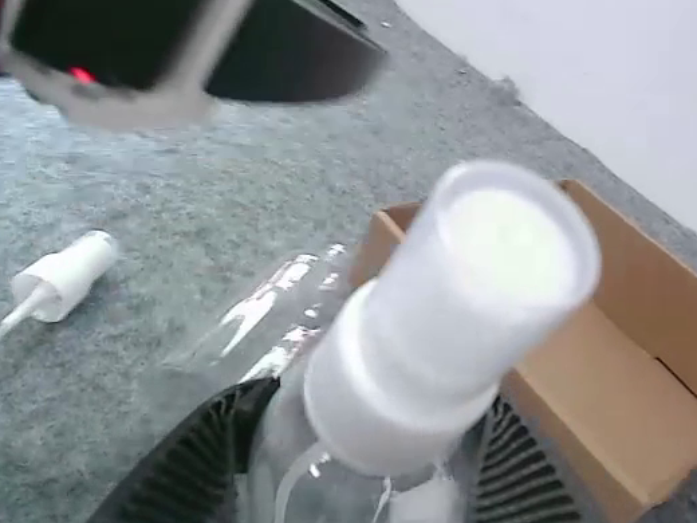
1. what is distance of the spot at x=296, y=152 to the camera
I'd estimate 40.1 cm.
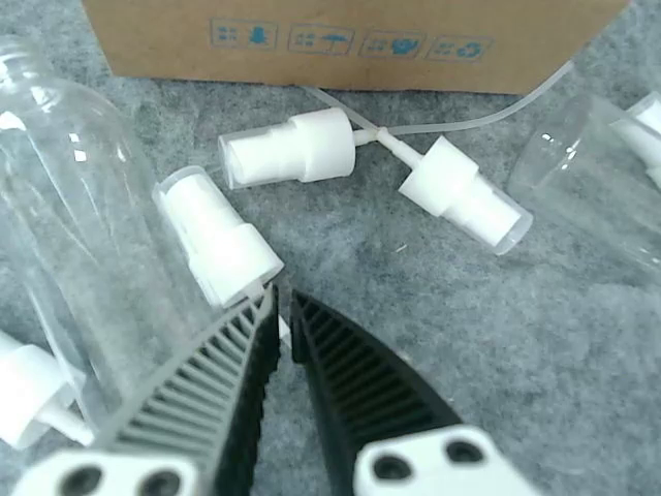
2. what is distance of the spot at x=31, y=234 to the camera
I'd estimate 13.8 cm.
